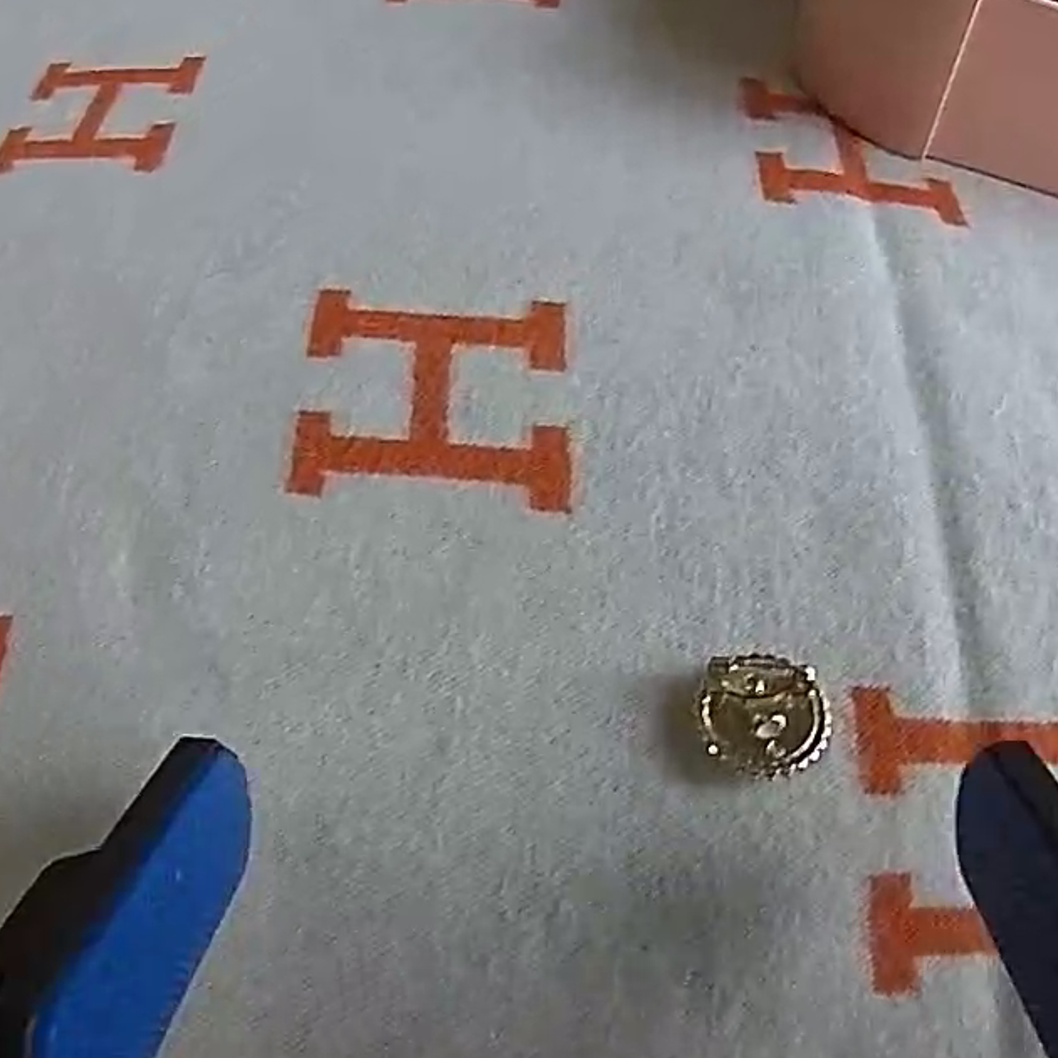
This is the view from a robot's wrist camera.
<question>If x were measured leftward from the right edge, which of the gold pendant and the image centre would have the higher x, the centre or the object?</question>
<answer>The centre</answer>
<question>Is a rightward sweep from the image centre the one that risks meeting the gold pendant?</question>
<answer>Yes</answer>
